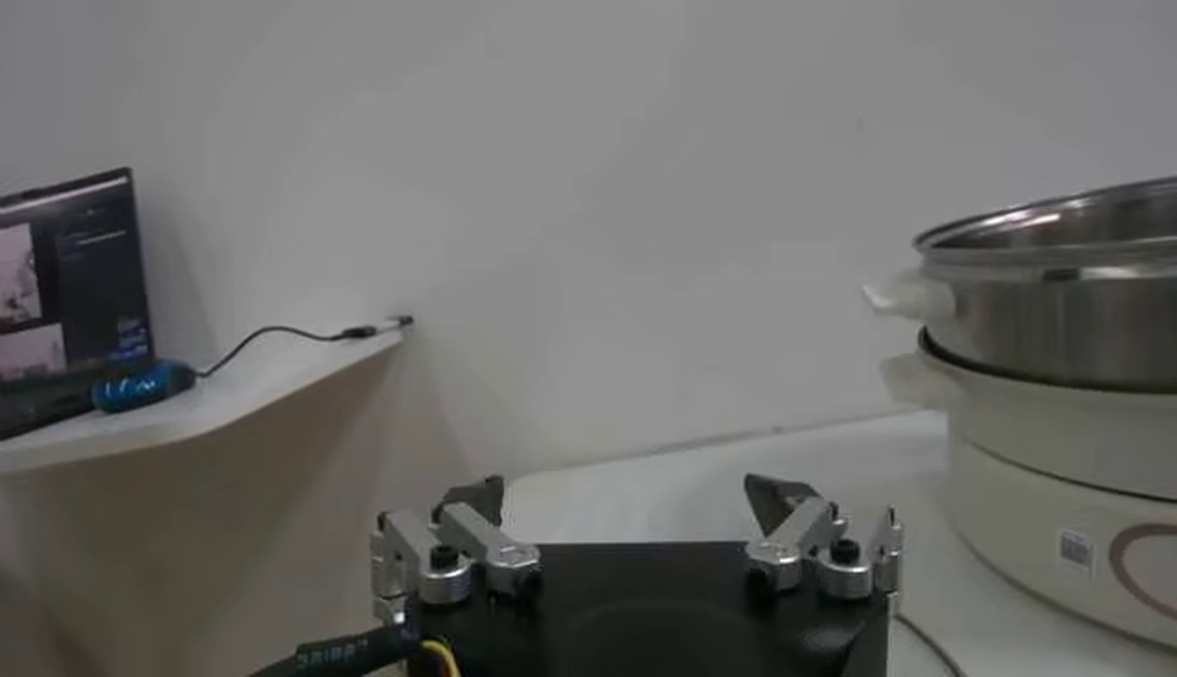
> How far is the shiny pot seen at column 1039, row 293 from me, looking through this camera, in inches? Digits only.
12.2
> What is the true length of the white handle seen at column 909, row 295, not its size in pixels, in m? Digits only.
0.063
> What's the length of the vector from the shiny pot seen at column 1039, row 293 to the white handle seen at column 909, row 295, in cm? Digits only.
8.3
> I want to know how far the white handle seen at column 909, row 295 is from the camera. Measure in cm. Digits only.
38.8
